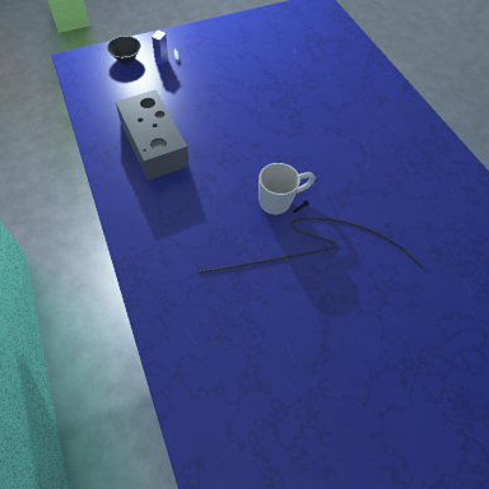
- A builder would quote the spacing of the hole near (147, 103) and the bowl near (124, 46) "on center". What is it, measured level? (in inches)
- 9in
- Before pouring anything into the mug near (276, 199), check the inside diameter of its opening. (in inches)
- 3in
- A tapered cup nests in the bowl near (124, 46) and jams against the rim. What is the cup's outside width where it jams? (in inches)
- 3in
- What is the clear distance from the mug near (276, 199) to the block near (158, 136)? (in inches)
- 6in
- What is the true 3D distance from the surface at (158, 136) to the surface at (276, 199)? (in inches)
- 10in
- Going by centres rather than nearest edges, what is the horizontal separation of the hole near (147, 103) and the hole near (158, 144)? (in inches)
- 5in
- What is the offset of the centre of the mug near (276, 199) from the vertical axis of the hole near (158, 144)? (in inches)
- 10in
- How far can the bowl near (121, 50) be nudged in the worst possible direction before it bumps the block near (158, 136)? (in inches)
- 6in
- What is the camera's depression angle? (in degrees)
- 60 degrees
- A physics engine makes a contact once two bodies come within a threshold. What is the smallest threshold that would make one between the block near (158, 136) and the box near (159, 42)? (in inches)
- 6in
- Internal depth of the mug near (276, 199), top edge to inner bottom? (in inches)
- 3in
